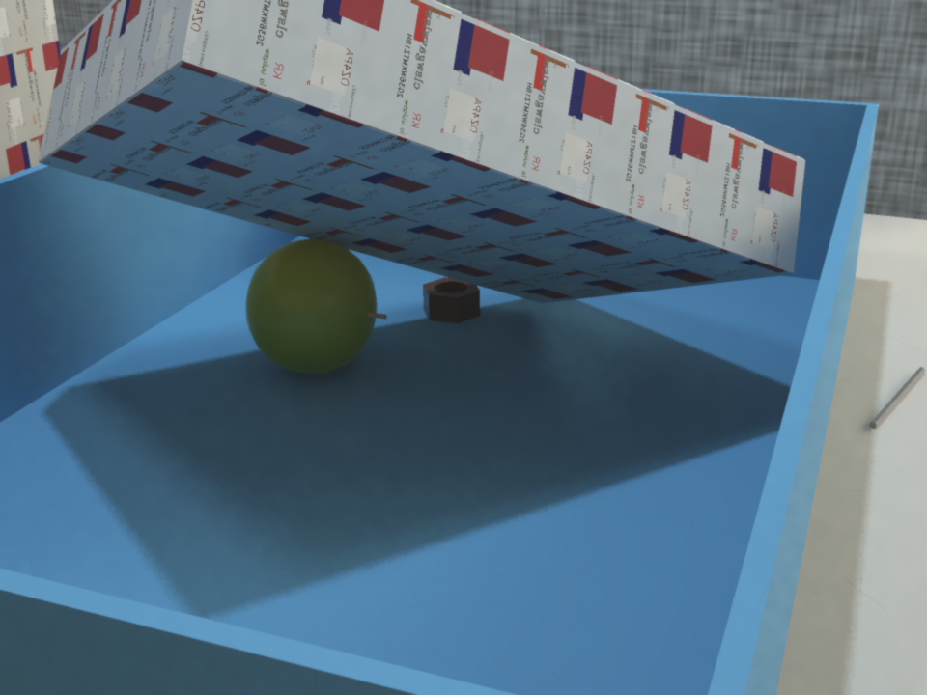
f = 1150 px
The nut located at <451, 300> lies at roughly 69.6 centimetres from the camera.
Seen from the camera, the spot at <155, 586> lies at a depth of 45.5 centimetres.
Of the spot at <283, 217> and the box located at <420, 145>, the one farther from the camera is the spot at <283, 217>.
